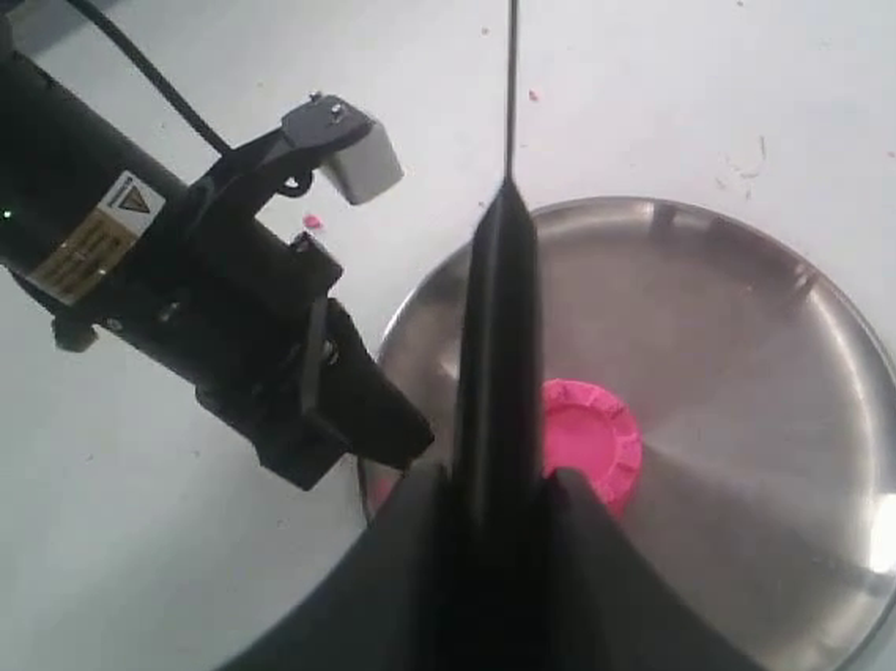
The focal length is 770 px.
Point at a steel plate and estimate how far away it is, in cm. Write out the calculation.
Position in the image: (772, 511)
Edge pixels: (630, 199), (859, 644)
Size in pixels = √((859 − 630)² + (644 − 199)²) = 500 px
True size ≈ 25.2 cm
Depth = focal length × true size / size in pixels = 770 × 25.2 / 500 = 38.8 cm
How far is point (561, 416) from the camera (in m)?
0.367
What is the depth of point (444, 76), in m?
0.519
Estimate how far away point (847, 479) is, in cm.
36.9
